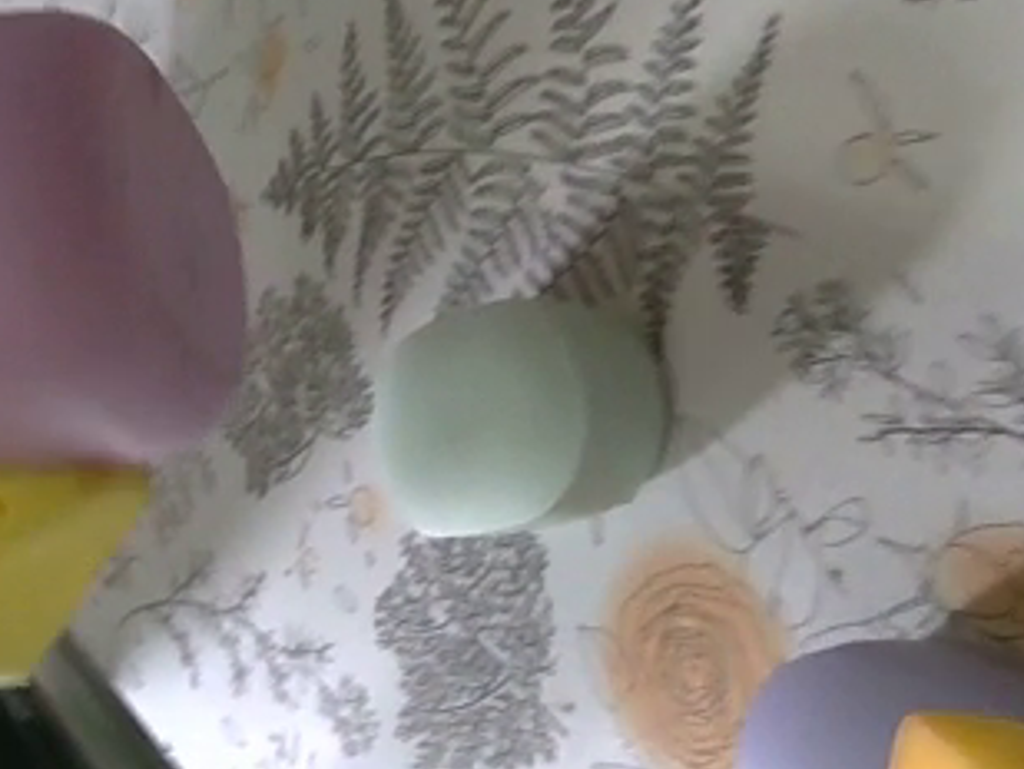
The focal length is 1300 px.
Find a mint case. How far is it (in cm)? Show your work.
Pixel: (518, 429)
Opposite edges: (500, 303), (538, 529)
Span in the image = √((538 - 500)² + (529 - 303)²) = 229 px
Physical span ≈ 3.9 cm
Depth = focal length · physical span / span in the image = 1300 · 3.9 / 229 = 22.1 cm
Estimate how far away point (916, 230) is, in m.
0.193
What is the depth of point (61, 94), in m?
0.115
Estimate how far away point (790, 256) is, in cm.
21.0
